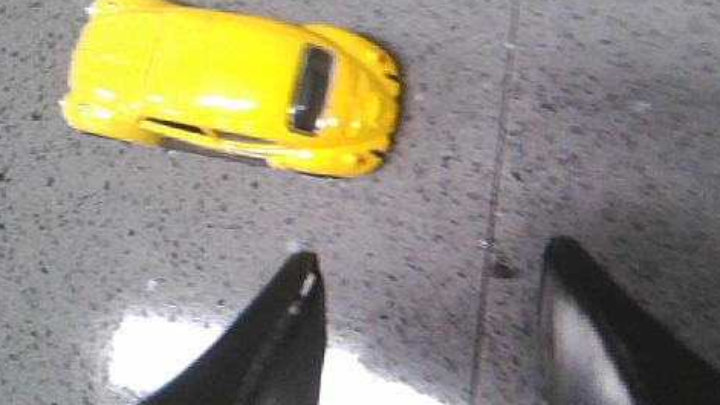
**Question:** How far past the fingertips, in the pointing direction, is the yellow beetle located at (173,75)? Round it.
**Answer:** 11 cm

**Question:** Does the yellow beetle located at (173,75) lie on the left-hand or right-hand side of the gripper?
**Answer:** Left

